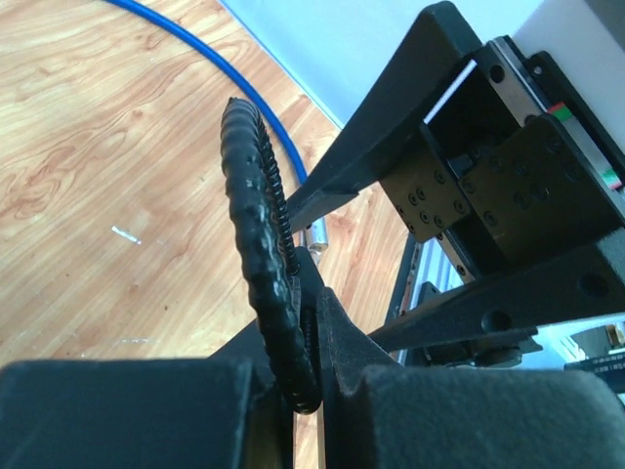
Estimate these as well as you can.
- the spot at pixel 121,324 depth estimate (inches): 12.8
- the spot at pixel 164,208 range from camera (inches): 15.5
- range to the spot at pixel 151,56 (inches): 18.2
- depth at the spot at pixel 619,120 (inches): 4.7
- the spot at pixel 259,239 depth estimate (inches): 2.6
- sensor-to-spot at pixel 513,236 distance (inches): 6.0
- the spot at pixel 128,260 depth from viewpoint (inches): 13.8
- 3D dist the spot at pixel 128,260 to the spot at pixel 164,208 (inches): 2.6
